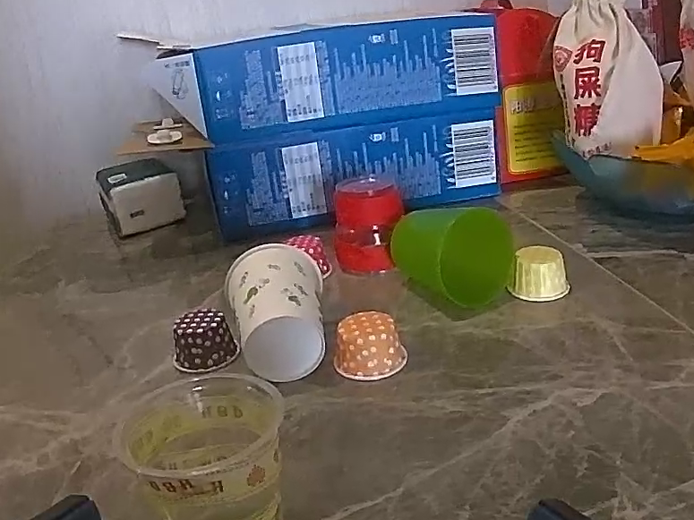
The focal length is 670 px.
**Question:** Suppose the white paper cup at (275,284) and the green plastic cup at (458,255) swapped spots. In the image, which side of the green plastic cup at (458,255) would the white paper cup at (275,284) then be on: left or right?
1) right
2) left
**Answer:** 1

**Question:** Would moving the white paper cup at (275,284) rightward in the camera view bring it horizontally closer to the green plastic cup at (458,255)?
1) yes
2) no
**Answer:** 1

